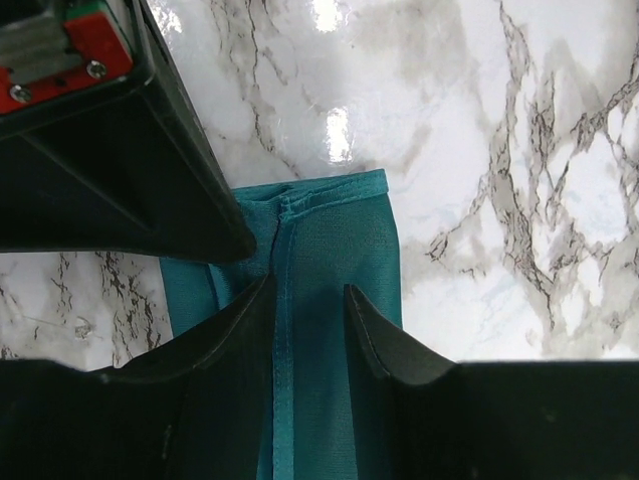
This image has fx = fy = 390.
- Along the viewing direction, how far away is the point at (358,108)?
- 0.167 m or so.
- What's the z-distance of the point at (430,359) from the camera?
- It's 0.078 m away.
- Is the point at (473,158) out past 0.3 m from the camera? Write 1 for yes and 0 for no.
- 0
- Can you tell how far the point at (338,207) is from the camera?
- 0.164 m.
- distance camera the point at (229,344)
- Roughly 0.088 m from the viewpoint.
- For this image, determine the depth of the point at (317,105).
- 0.163 m from the camera.
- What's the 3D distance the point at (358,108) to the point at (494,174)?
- I get 0.074 m.
